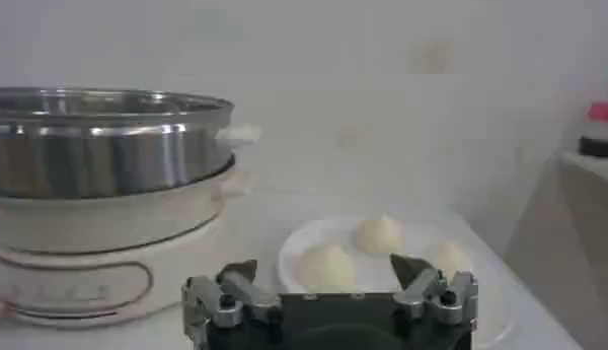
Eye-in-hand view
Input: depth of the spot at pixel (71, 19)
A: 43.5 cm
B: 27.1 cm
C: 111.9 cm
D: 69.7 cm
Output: D
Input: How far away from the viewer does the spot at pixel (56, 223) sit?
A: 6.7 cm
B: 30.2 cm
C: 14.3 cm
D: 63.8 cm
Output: B
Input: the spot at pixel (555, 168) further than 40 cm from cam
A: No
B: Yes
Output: B
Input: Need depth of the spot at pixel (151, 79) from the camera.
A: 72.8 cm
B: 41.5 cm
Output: A
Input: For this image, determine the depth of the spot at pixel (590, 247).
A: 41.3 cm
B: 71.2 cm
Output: B
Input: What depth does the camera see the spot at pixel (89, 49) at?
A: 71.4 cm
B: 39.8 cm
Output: A
